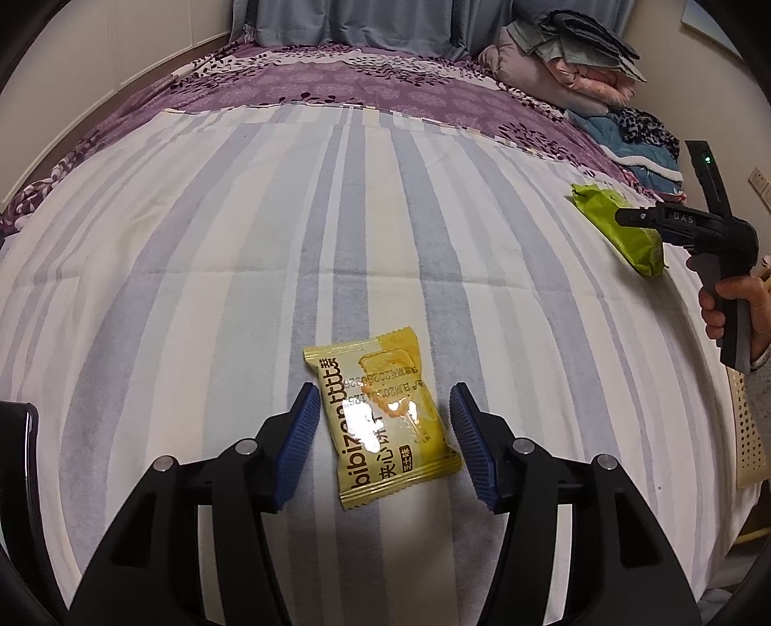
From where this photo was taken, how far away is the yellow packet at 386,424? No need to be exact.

5 inches

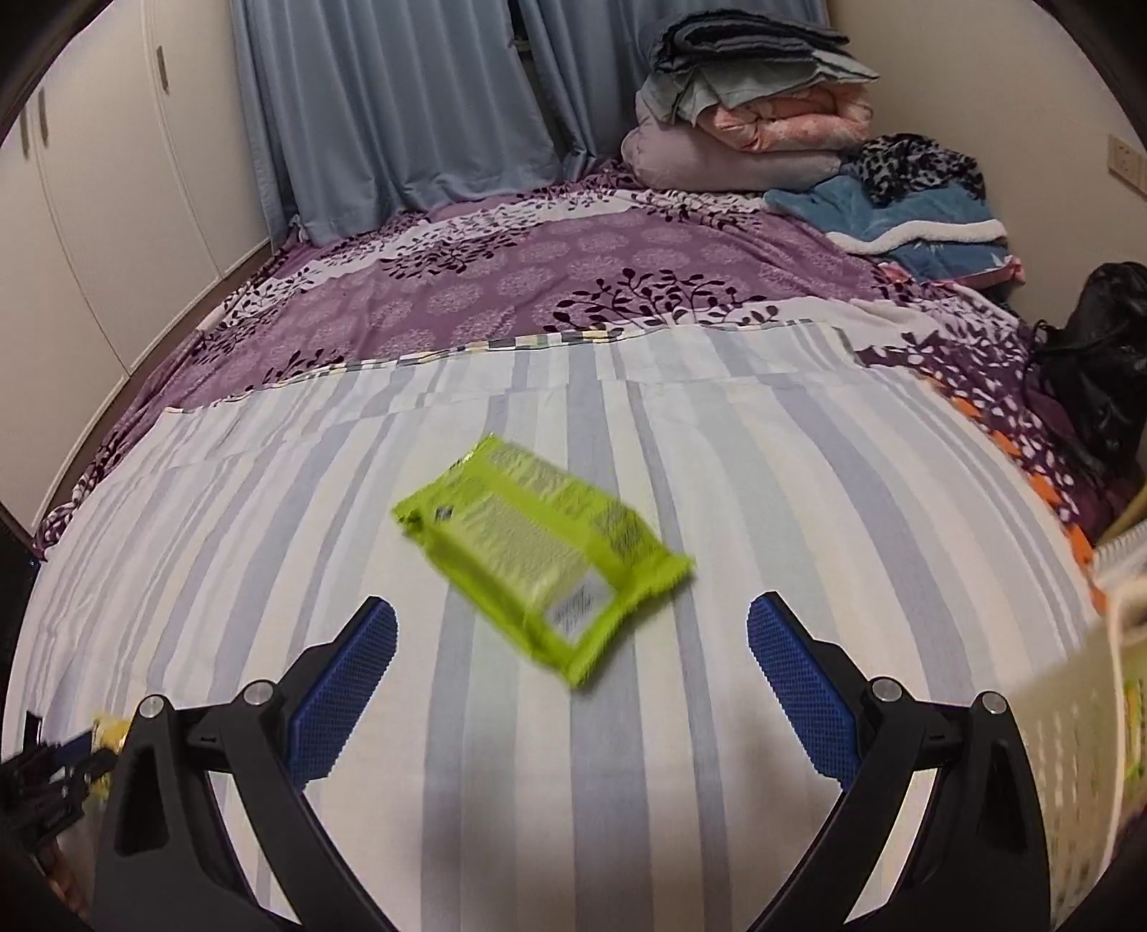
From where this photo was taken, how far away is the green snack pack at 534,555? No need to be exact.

7 inches

